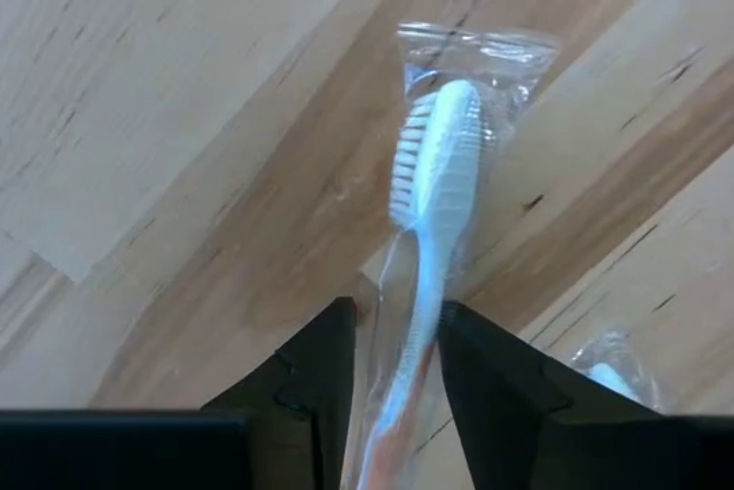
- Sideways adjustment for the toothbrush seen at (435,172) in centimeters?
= 0.7 right
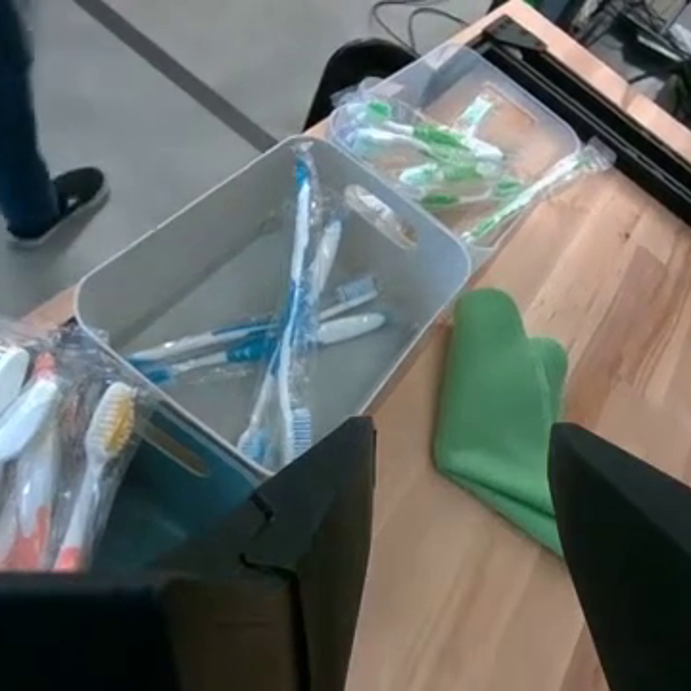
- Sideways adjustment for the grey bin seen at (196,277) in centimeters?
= 13.5 left
